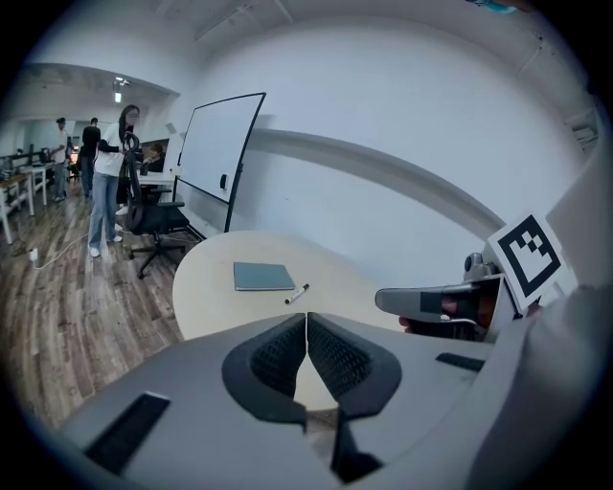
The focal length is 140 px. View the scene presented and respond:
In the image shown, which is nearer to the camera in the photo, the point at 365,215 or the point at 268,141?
the point at 365,215

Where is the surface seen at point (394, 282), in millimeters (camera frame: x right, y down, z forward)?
(681, 304, 1007)

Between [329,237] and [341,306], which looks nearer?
[341,306]

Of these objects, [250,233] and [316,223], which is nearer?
[250,233]

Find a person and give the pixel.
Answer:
[111, 176]

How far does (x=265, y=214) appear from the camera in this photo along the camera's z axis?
52.67 inches

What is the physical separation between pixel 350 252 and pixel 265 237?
0.642 m

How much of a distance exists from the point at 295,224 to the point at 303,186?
0.331 meters

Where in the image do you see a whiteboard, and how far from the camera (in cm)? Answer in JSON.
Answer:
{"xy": [215, 158], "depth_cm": 105.3}

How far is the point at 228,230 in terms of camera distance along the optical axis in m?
1.137

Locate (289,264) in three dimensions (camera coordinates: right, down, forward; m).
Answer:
(-0.085, 0.106, 0.725)

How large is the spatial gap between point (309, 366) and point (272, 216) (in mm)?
1201

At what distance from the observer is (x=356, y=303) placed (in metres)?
0.597

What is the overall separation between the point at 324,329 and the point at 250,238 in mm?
837

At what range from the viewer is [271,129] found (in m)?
1.017

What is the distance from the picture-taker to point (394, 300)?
0.138 meters

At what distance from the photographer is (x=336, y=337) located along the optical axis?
0.075m

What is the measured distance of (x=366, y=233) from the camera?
103.5 centimetres

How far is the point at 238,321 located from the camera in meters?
0.351
